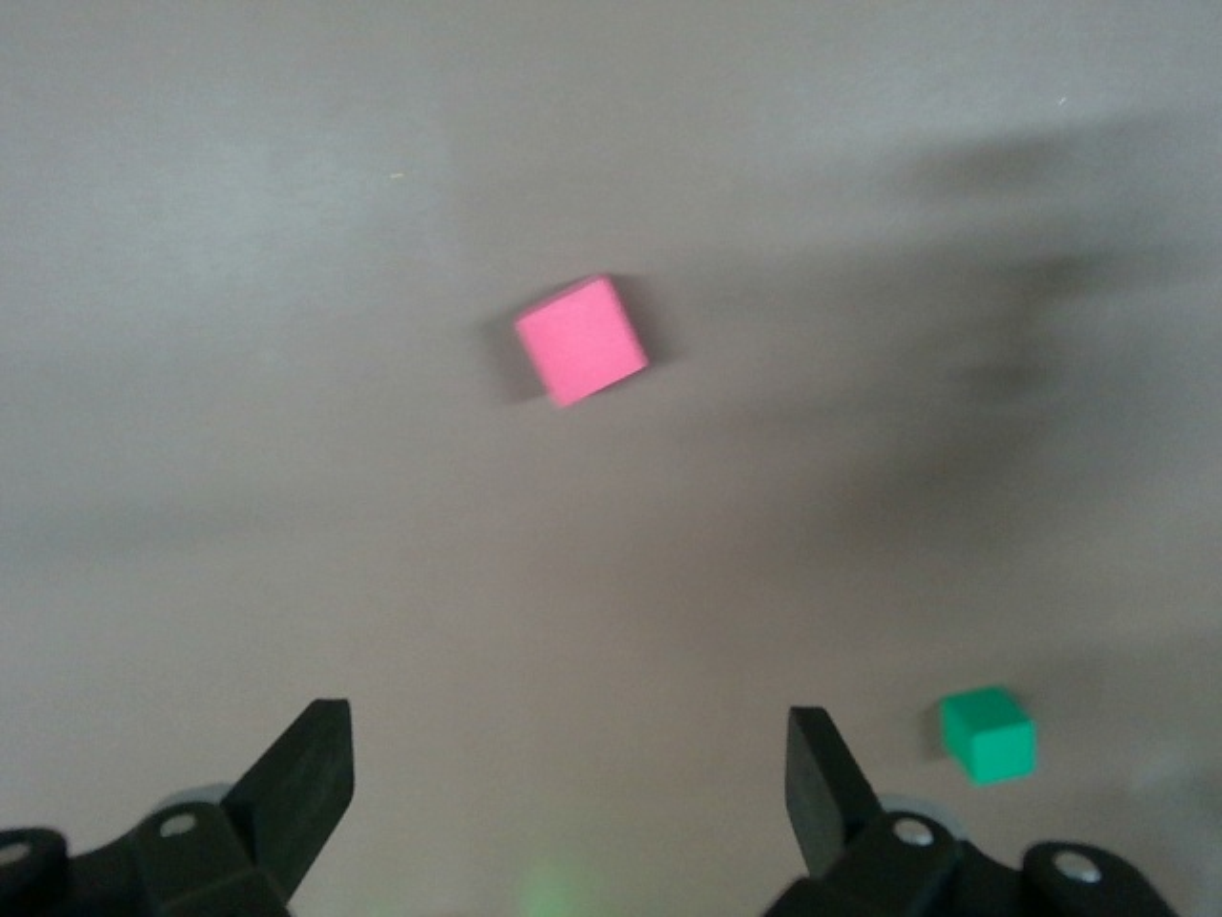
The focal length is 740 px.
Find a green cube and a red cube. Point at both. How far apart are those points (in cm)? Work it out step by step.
Green cube: pixel (988, 732), depth: about 57.2 cm
Red cube: pixel (581, 341), depth: about 44.6 cm
Difference across the image: about 42.0 cm
Depth difference = 57.2 - 44.6 = 12.6 cm
Distance = sqrt(difference across the image^2 + depth difference^2) = sqrt(42.0^2 + 12.6^2) = 43.8 cm
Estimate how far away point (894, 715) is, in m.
0.61
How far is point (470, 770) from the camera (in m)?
0.60
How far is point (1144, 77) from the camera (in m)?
0.48
